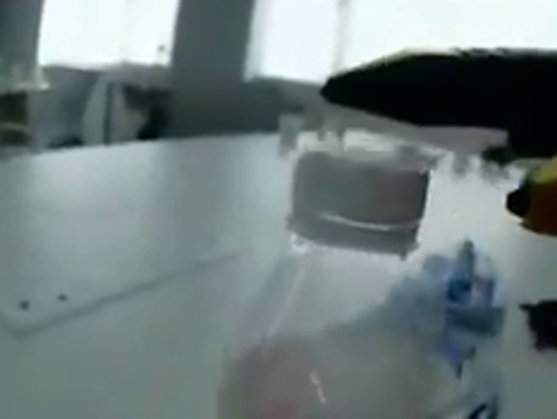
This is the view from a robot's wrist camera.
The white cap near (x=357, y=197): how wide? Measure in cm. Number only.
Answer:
2.1
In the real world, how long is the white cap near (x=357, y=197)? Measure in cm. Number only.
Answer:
3.0
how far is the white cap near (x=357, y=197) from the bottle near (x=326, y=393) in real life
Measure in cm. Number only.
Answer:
4.6
